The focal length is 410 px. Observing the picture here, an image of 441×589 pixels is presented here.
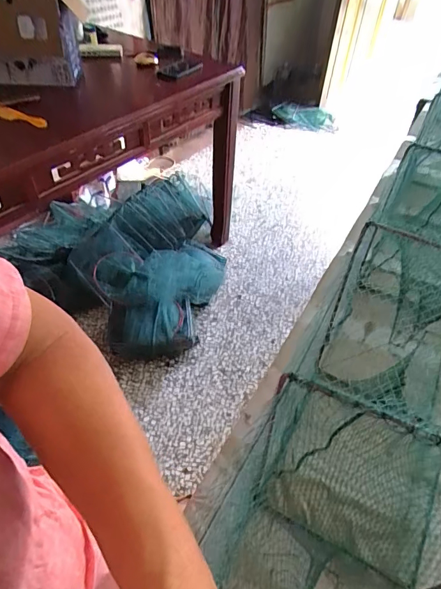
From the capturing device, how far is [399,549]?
45.7 centimetres

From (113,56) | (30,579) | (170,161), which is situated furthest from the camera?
(170,161)

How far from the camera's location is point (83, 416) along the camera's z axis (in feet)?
0.755

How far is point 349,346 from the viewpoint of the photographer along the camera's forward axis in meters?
0.679

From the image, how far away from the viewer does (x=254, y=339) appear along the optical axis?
151.5 centimetres

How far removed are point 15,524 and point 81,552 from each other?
0.179 m

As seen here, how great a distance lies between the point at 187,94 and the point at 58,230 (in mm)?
747

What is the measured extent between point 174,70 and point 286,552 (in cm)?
140.0

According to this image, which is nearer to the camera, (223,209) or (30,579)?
(30,579)

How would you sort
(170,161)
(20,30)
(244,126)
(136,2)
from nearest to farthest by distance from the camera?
(20,30) → (136,2) → (170,161) → (244,126)

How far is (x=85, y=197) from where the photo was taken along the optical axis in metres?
1.827

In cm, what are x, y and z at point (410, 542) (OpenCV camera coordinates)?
(22.3, 29.1, 46.2)

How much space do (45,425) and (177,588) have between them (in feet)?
0.385

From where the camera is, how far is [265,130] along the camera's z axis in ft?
8.355

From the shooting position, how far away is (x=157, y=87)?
1297 millimetres

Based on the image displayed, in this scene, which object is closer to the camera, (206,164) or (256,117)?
(206,164)

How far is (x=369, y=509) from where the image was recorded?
0.492 m

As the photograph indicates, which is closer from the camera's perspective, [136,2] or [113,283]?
[113,283]

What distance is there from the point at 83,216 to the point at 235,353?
0.806m

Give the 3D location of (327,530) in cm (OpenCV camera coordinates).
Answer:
(12.8, 28.2, 47.1)

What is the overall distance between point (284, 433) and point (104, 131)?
0.908 m

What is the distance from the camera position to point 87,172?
1.108 m

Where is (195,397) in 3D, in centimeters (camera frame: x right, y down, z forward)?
(-8.3, 34.3, 134.5)
